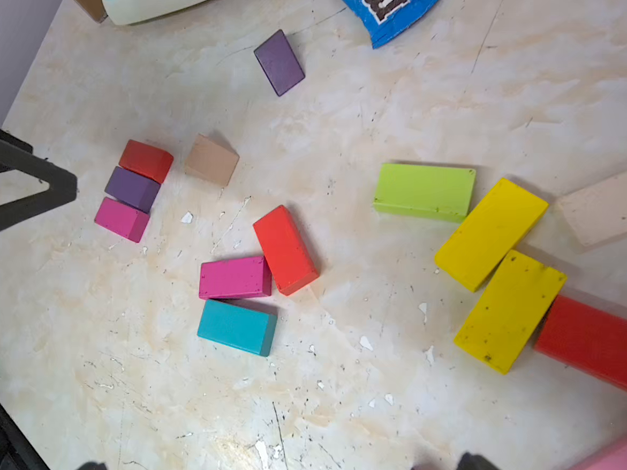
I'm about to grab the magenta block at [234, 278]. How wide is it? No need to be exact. Best guess: 3 centimetres.
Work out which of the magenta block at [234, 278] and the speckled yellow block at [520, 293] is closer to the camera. The nearer one is the speckled yellow block.
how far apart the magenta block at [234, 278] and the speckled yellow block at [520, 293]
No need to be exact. Just about 19 centimetres.
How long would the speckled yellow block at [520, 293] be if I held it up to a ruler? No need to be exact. around 6 centimetres
